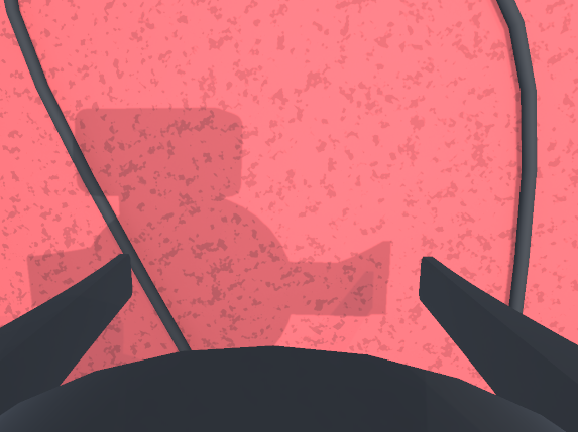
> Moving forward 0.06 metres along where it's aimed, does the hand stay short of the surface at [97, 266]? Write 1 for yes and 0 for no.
0
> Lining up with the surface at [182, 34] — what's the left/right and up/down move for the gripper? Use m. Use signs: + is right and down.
-0.037, -0.087
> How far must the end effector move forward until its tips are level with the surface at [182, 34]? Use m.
0.028
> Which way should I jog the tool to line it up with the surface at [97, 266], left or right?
left
